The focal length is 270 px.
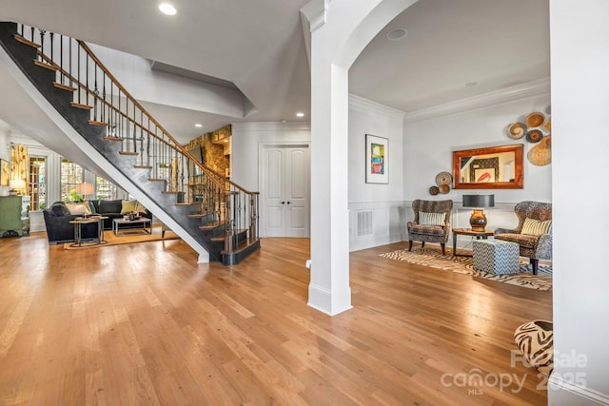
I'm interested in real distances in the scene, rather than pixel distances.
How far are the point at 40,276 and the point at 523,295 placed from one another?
226 inches

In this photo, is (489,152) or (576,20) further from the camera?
(489,152)

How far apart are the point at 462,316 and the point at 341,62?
2438mm

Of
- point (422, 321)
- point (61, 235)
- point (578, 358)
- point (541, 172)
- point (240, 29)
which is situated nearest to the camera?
point (578, 358)

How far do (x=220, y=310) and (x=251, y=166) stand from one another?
15.7 feet

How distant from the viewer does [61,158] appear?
8242mm

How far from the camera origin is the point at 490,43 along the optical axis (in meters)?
3.22

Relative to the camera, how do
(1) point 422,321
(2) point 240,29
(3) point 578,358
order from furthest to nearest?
(2) point 240,29 → (1) point 422,321 → (3) point 578,358

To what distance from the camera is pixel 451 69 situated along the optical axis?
3.92 metres

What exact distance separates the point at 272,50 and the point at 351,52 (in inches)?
57.2

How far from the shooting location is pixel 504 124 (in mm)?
4766

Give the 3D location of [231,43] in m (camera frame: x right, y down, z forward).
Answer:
(-0.86, -1.89, 3.20)

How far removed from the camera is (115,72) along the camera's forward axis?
16.0 ft

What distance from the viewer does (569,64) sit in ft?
3.74

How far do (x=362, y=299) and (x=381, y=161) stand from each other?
3568mm

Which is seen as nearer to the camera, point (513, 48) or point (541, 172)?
point (513, 48)

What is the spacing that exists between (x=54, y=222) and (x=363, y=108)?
6.69m

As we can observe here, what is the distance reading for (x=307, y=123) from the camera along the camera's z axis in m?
6.69

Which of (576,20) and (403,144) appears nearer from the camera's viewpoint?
(576,20)

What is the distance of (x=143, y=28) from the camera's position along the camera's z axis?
2.90 m

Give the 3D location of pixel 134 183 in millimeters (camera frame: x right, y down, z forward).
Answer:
(-2461, -276, 3918)

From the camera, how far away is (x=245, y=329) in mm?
2104

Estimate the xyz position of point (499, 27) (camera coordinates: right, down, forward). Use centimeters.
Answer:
(209, -189, 290)
